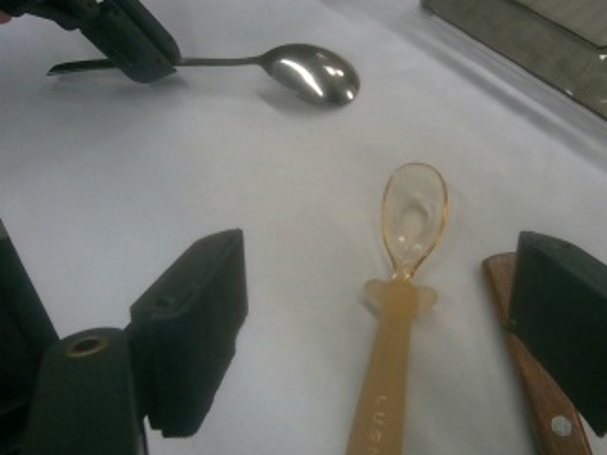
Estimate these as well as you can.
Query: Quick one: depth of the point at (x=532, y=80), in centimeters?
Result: 20.1 cm.
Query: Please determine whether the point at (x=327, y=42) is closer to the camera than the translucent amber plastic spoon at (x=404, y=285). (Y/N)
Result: N.
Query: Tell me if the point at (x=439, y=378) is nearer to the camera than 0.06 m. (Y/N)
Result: N.
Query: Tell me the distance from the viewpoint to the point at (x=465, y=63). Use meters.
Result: 0.214 m.
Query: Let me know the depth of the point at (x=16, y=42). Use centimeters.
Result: 28.0 cm.
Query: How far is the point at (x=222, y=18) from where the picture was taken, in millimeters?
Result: 263 mm.
